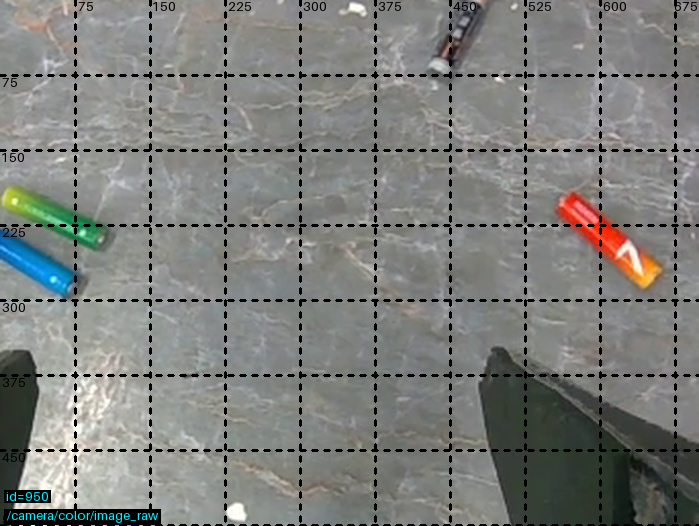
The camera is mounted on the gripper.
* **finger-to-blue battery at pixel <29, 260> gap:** 178 millimeters
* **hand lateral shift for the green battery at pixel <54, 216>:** 77 millimeters left
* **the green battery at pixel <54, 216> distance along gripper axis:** 130 millimeters
